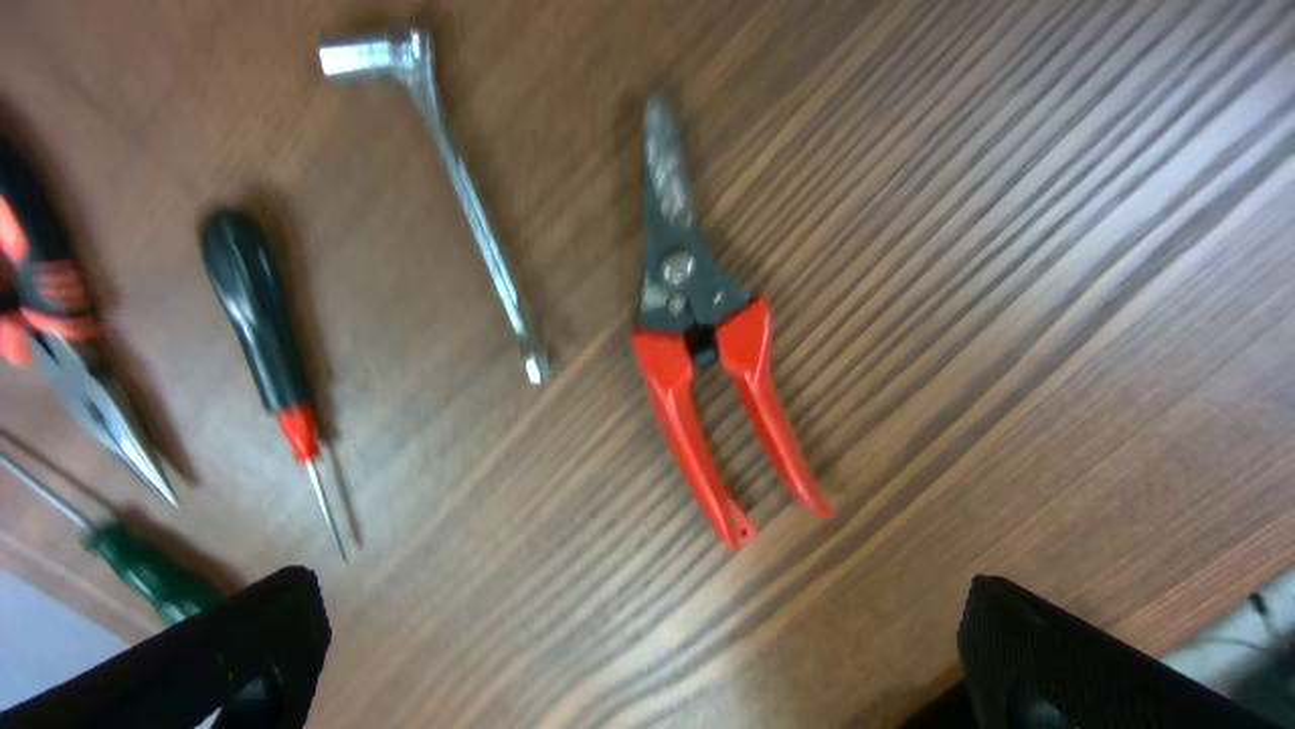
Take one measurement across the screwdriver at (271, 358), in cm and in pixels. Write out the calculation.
Real size ≈ 13.5 cm
Endpoints: (221, 208), (327, 527)
Size in the image = sqrt((327 - 221)^2 + (527 - 208)^2) = 336 px
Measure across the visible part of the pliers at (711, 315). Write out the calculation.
Real size ≈ 4.8 cm
Endpoints: (634, 342), (762, 299)
Size in the image = sqrt((762 - 634)^2 + (342 - 299)^2) = 135 px
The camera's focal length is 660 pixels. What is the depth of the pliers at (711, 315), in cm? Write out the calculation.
Depth = focal length * real size / size in the image = 660 * 4.8 / 135 = 23.5 cm
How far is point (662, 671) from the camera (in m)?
0.298
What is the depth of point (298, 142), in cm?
23.2
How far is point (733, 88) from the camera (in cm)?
22.4
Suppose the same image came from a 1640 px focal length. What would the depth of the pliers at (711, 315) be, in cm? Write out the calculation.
Depth = focal length * real size / size in the image = 1640 * 4.8 / 135 = 58.3 cm
